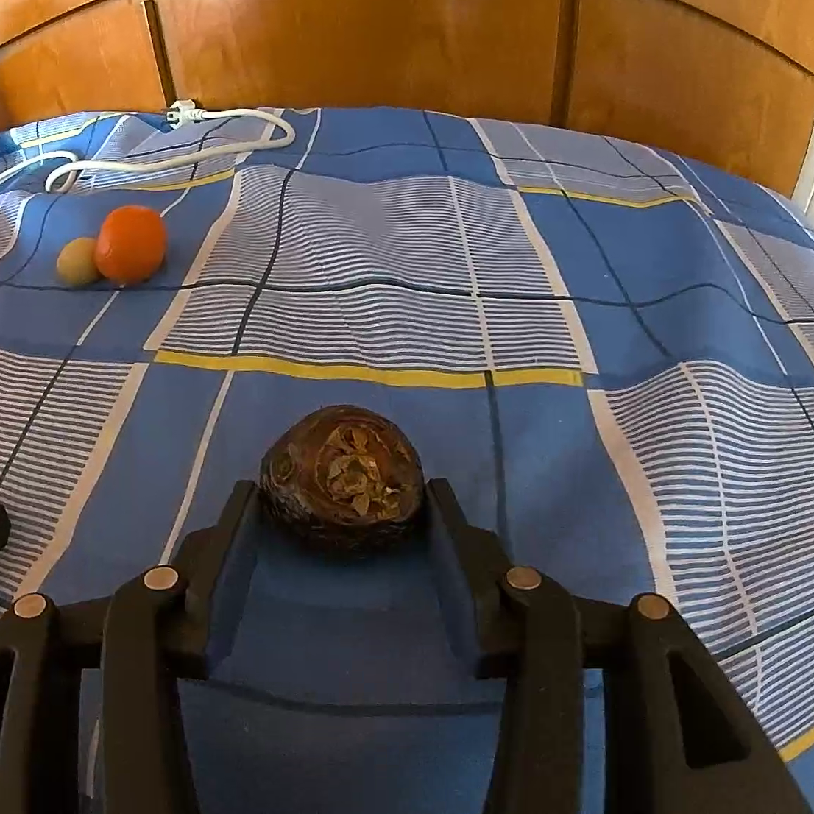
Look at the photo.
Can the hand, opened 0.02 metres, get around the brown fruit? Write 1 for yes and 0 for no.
0
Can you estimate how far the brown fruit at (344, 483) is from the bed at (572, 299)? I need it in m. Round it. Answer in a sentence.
It comes to 0.13 metres.
